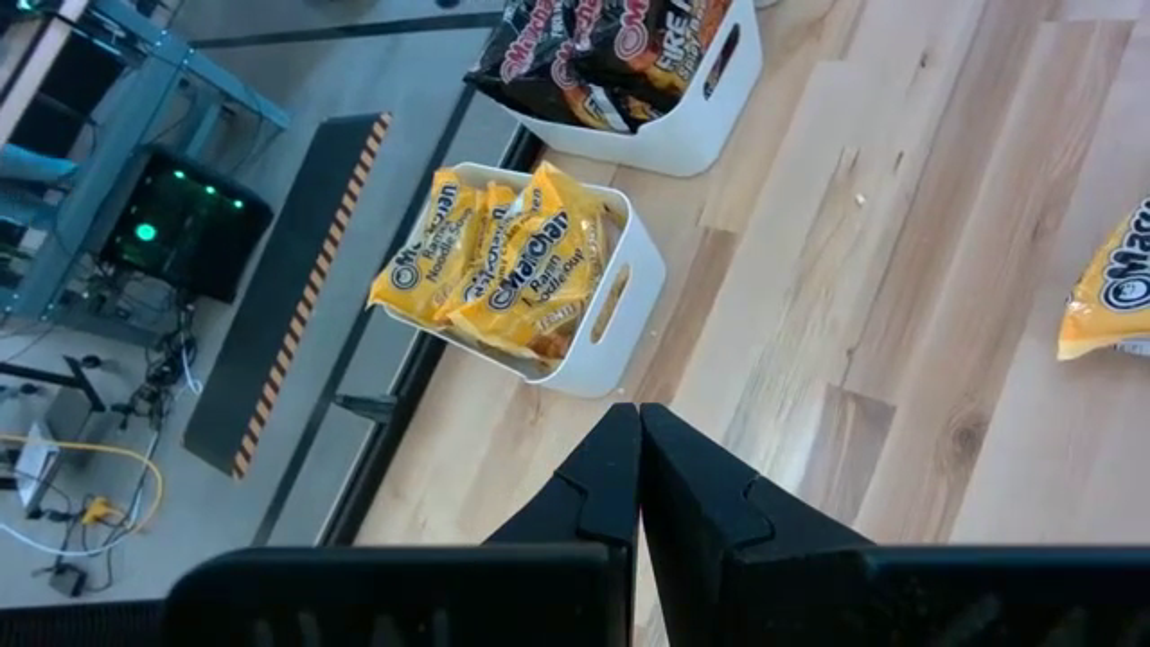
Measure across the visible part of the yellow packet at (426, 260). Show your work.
Actual size ≈ 11.3 cm
Endpoints: (405, 314), (461, 179)
Size in the image = √((461 - 405)² + (314 - 179)²) = 146 px
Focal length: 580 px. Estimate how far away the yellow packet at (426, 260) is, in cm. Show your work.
Depth = focal length · actual size / size in the image = 580 · 11.3 / 146 = 44.9 cm
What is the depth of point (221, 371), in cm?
220.7
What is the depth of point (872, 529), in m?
0.318
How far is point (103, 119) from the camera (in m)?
2.188
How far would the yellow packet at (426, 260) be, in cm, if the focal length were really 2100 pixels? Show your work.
Depth = focal length · actual size / size in the image = 2100 · 11.3 / 146 = 162.5 cm
